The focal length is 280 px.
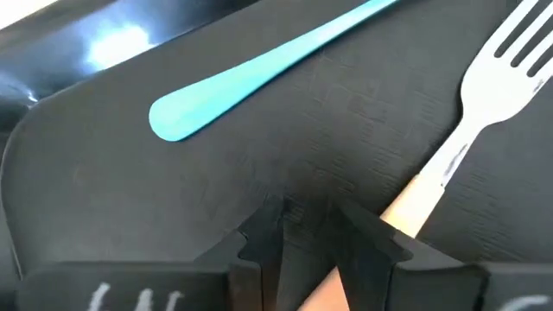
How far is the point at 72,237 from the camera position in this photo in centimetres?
12.7

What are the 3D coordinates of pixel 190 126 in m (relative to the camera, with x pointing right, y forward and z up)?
(-0.037, 0.119, 0.013)

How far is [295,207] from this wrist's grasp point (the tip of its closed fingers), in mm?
5

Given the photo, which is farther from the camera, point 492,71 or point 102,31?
point 102,31

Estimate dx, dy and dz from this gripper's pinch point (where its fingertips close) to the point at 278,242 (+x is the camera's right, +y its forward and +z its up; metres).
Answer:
(-0.010, -0.024, -0.008)

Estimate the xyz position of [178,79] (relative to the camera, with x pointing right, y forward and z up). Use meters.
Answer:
(-0.043, 0.122, 0.034)

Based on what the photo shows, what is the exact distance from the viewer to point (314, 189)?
0.365 feet

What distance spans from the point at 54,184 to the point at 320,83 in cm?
13.0

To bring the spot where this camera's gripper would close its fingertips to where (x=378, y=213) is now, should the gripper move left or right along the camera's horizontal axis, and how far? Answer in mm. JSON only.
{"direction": "right", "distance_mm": 28}

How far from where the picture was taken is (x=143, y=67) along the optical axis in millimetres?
125

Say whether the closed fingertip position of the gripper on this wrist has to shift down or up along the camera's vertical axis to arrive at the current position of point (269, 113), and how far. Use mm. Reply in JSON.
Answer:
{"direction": "up", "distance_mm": 36}

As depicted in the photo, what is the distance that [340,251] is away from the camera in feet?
0.299

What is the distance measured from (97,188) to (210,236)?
58 millimetres

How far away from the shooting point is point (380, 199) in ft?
0.351

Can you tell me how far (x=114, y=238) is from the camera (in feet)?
0.406

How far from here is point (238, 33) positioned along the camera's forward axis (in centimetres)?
11.9

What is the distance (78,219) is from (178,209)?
4.9cm

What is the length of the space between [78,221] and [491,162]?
173mm

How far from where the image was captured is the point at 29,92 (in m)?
0.130

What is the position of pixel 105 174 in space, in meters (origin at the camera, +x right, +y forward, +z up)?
(-0.078, 0.126, -0.008)

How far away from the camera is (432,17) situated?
107 mm

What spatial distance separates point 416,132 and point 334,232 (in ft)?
0.163

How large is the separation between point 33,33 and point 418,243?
0.170 m

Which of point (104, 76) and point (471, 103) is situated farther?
point (104, 76)
